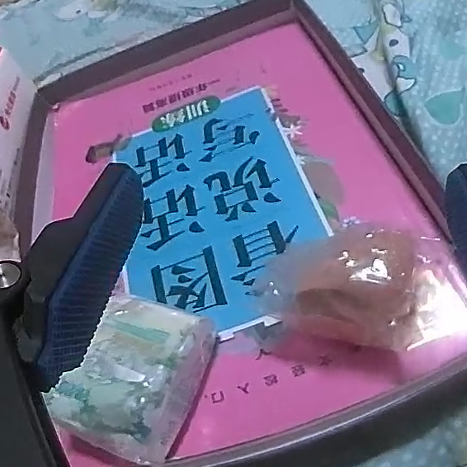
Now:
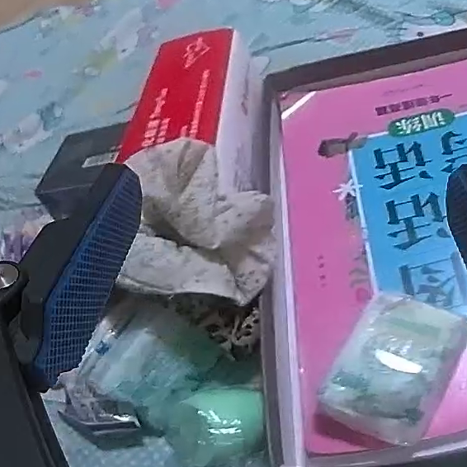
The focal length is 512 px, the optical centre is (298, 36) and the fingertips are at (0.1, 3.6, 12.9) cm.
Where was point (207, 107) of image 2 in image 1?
out of view
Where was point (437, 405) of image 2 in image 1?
[186, 419]
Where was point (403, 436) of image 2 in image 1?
[141, 453]
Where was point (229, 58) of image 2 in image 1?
out of view
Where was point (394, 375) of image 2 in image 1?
[114, 384]
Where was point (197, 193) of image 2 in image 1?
out of view
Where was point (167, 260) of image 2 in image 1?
out of view
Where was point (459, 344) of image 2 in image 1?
[194, 349]
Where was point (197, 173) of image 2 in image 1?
out of view
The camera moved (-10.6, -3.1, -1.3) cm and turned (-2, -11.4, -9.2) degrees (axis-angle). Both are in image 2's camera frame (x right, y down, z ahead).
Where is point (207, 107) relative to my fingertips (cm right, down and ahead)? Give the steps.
Same point in image 1: out of view, so can't triangulate
Estimated depth ≈ 32.0 cm
Right of the camera ≈ -5.8 cm
Down from the camera ≈ 4.6 cm
Offset = (right, down, depth) − fingertips = (-5.8, 4.6, 32.0) − (0.1, 3.6, 12.9) = (-5.9, 1.0, 19.1) cm
Between the fingers? no
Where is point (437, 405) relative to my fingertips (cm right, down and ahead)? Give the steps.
Same point in image 1: (186, 419)
Lens distortion: too large to triangulate
Estimated depth ≈ 19.1 cm
Right of the camera ≈ 6.7 cm
Down from the camera ≈ 17.7 cm
Offset = (right, down, depth) − fingertips = (6.7, 17.7, 19.1) − (0.1, 3.6, 12.9) = (6.6, 14.1, 6.2) cm
Between the fingers? no
